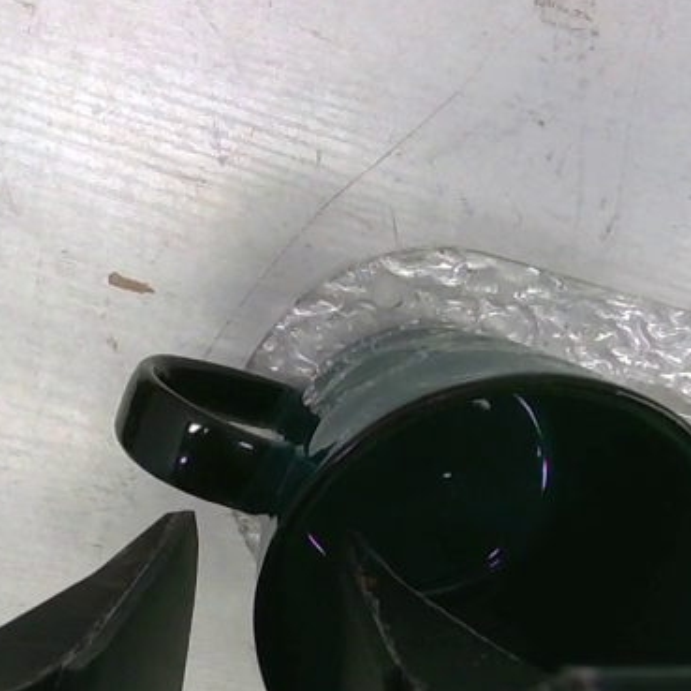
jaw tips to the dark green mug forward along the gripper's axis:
3.3 cm
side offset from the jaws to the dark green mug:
right: 6.9 cm
